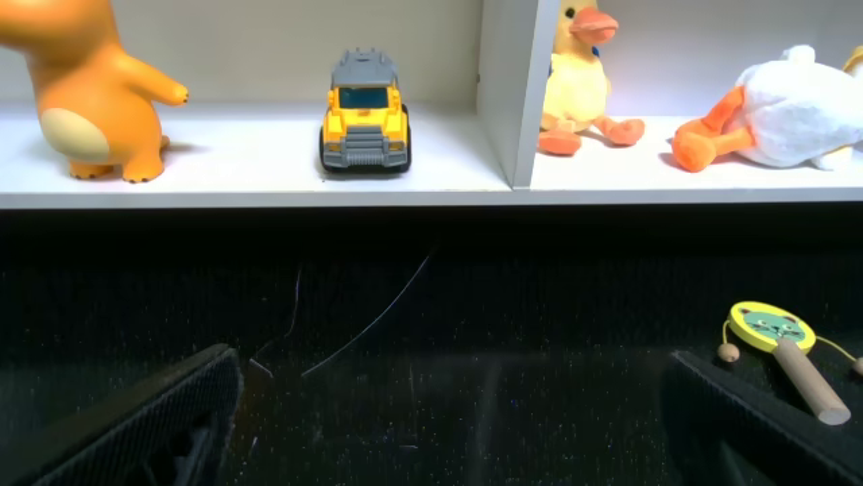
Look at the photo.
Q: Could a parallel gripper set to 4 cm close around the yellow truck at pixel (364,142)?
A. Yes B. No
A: B
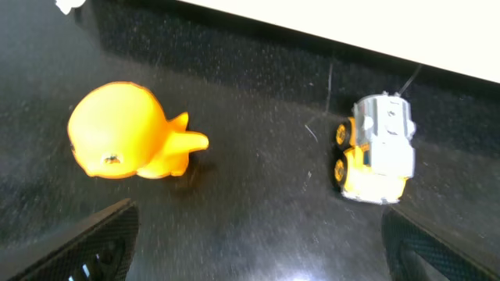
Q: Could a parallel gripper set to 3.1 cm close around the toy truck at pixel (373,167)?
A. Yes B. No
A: B
